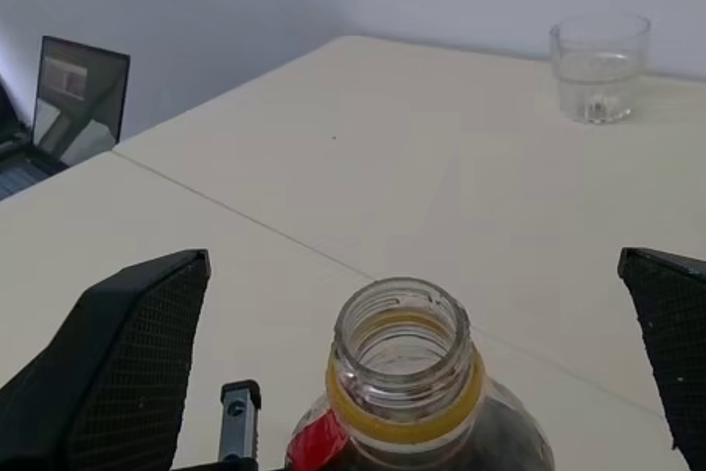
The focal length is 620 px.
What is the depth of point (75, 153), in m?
0.97
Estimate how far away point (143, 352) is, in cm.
7.5
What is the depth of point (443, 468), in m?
0.12
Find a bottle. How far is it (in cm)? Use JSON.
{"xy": [420, 467], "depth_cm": 11.8}
